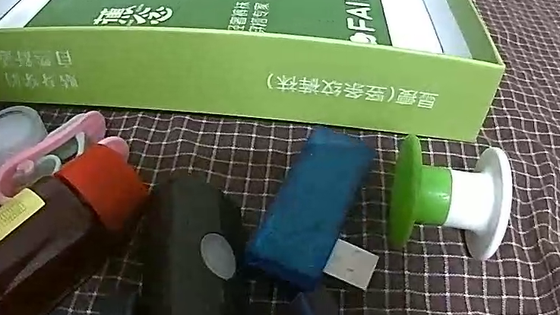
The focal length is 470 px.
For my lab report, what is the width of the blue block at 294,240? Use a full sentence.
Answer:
The real width of the blue block at 294,240 is roughly 2 centimetres.
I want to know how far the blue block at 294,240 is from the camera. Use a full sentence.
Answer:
Seen from the camera, the blue block at 294,240 lies at a depth of 12 centimetres.
